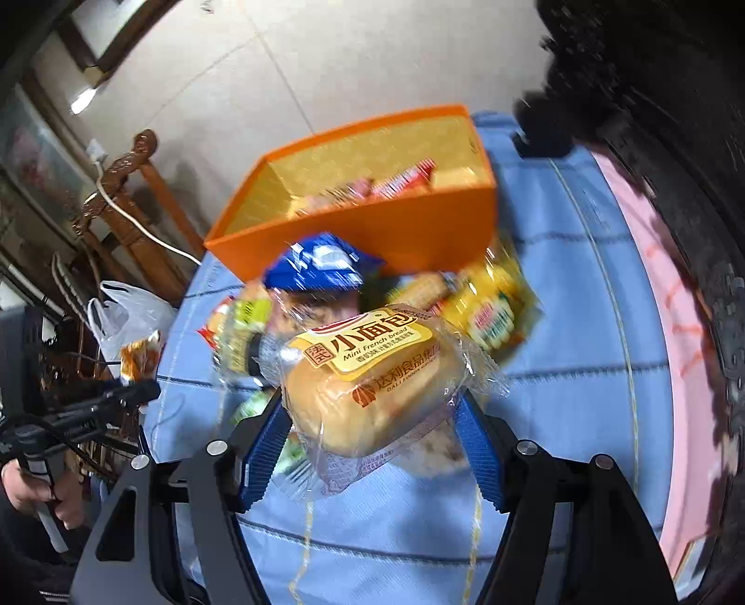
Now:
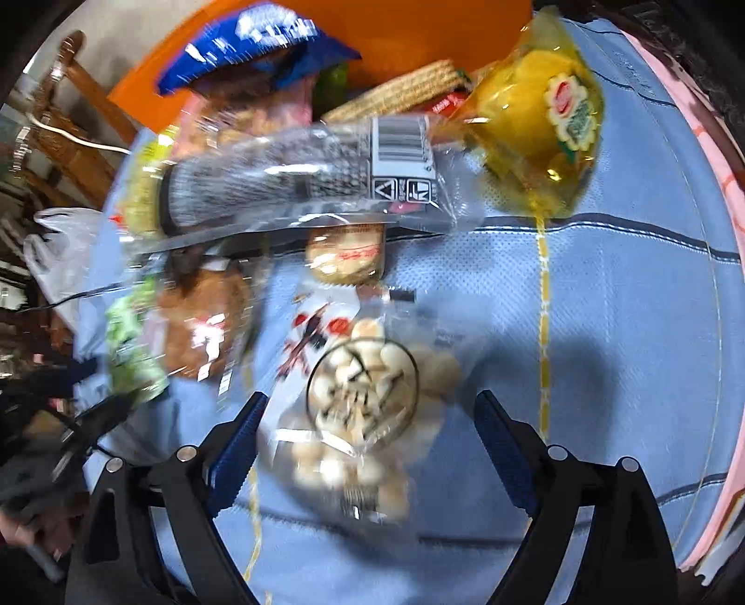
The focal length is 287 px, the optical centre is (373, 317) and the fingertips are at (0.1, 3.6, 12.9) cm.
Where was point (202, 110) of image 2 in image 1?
[291, 300]
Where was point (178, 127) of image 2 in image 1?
[269, 298]
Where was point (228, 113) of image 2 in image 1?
[309, 309]
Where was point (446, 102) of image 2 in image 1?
[436, 308]
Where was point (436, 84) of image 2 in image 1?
[431, 293]
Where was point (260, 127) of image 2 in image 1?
[329, 320]
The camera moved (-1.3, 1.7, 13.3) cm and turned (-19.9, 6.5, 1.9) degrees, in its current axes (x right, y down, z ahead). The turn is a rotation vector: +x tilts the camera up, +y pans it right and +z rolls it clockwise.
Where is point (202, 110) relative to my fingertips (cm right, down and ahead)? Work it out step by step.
In image 1: (291, 300)
Lens distortion: too large to triangulate
Estimated depth ≈ 11.6 cm
Right of the camera ≈ -10.4 cm
Down from the camera ≈ -12.6 cm
From the fingertips = (right, down, depth) − fingertips = (-10.4, -12.6, 11.6) − (0.1, 3.6, 12.9) = (-10.5, -16.2, -1.3) cm
Between the fingers? no
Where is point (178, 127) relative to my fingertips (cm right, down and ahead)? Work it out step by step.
In image 1: (269, 298)
Lens distortion: too large to triangulate
Estimated depth ≈ 12.3 cm
Right of the camera ≈ -12.8 cm
Down from the camera ≈ -12.5 cm
From the fingertips = (right, down, depth) − fingertips = (-12.8, -12.5, 12.3) − (0.1, 3.6, 12.9) = (-12.9, -16.1, -0.6) cm
Between the fingers? no
